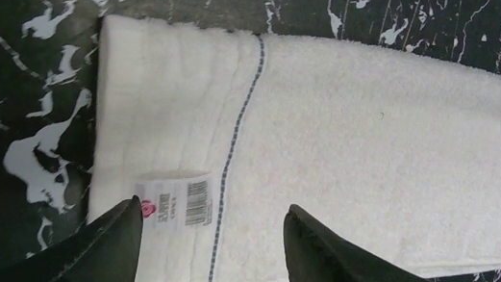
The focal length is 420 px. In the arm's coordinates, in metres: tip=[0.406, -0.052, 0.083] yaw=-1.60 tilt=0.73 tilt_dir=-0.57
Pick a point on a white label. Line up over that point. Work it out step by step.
White label: at (176, 198)
Where the gripper would land: (160, 163)
Gap right in the image ≈ 0.008 m
Gap up in the image ≈ -0.020 m
Image right, in the arm's axes = (cos(yaw), sin(yaw)) = (cos(-1.60), sin(-1.60)) = (-0.029, -1.000)
Image up, in the arm's axes = (-sin(yaw), cos(yaw)) = (1.000, -0.029)
Move = gap right * image right + gap up * image up = 0.008 * (-0.029, -1.000) + (-0.020) * (1.000, -0.029) = (-0.020, -0.007) m
New position = tip + move = (0.406, -0.052) + (-0.020, -0.007) = (0.386, -0.059) m
Distance to move = sqrt((-0.020)^2 + (-0.007)^2) = 0.021 m
Lined up before the move (within 0.02 m)? 0.021 >= 0.02, so no
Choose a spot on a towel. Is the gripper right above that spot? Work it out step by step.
Towel: at (456, 165)
Where the gripper would land: (160, 163)
Gap right in the image ≈ 0.210 m
Gap up in the image ≈ -0.026 m
Image right, in the arm's axes = (cos(yaw), sin(yaw)) = (cos(-1.60), sin(-1.60)) = (-0.029, -1.000)
Image up, in the arm's axes = (-sin(yaw), cos(yaw)) = (1.000, -0.029)
Move = gap right * image right + gap up * image up = 0.210 * (-0.029, -1.000) + (-0.026) * (1.000, -0.029) = (-0.032, -0.209) m
New position = tip + move = (0.406, -0.052) + (-0.032, -0.209) = (0.374, -0.261) m
Distance to move = sqrt((-0.032)^2 + (-0.209)^2) = 0.211 m
Lined up (within 0.02 m)? 0.211 >= 0.02, so no
